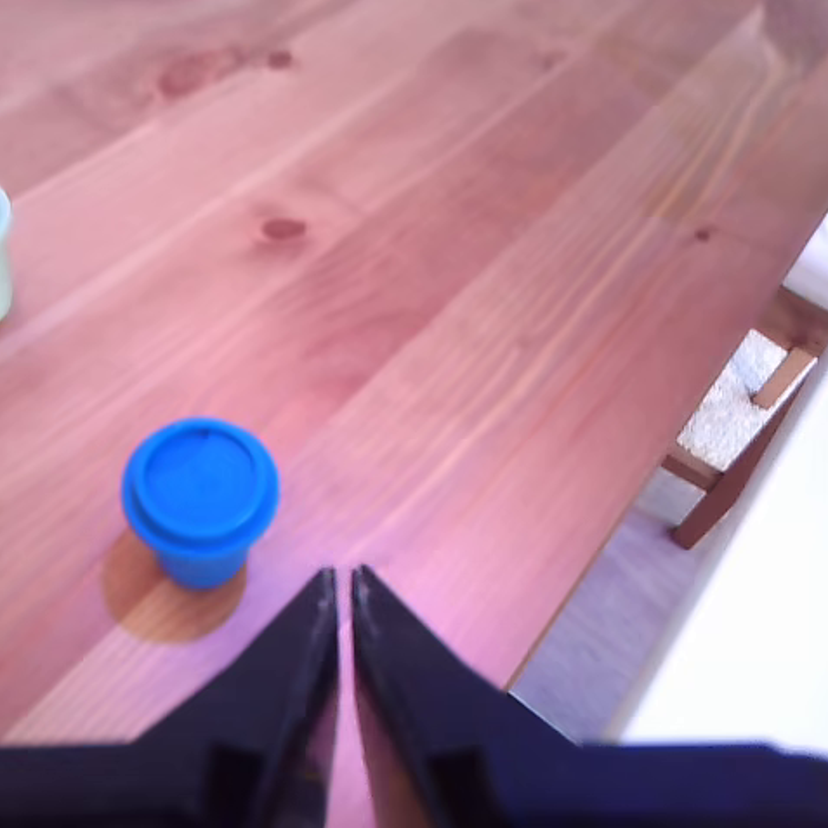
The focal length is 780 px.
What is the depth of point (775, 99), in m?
0.371
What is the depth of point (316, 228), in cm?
28.8
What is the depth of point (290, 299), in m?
0.268
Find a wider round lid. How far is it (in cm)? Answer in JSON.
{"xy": [198, 479], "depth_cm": 18.1}
